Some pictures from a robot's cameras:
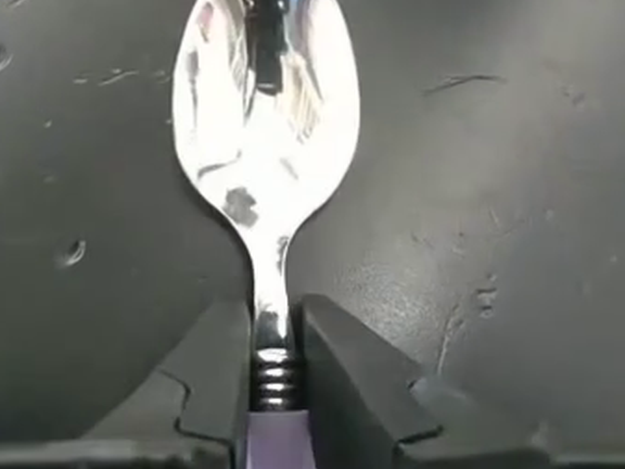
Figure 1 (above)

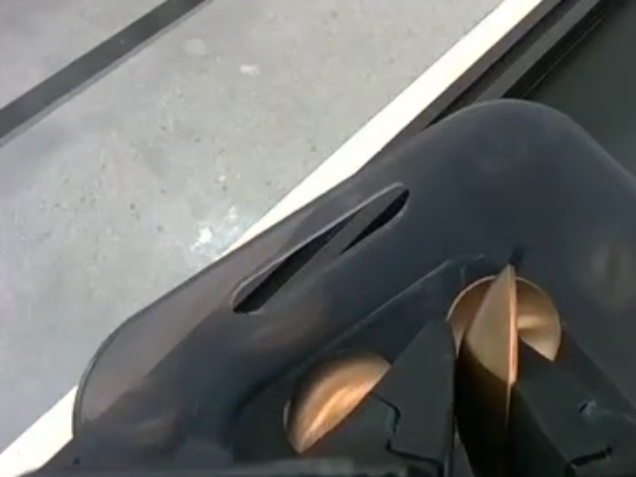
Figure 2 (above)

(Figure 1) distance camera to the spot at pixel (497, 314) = 11.0 cm.
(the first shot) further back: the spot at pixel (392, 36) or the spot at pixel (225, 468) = The spot at pixel (392, 36).
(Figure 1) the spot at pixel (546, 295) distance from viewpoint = 11.2 cm.
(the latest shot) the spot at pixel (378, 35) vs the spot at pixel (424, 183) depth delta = 118.4 cm.
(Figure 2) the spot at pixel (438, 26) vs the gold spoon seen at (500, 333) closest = The gold spoon seen at (500, 333).
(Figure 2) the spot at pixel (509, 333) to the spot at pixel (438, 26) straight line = 137.3 cm.
